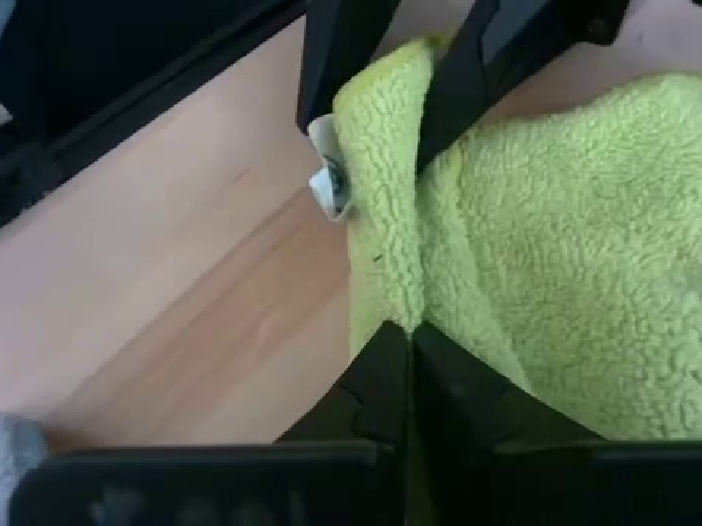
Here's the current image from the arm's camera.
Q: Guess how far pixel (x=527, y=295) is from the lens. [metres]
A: 0.118 m.
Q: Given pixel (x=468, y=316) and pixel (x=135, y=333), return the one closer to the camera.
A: Pixel (x=468, y=316).
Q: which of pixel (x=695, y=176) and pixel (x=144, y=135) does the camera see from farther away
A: Pixel (x=144, y=135).
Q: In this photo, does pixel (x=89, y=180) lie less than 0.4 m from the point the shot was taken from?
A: Yes.
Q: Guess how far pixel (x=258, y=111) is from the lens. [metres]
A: 0.169 m.
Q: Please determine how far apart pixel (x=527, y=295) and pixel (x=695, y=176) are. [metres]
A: 0.060 m.
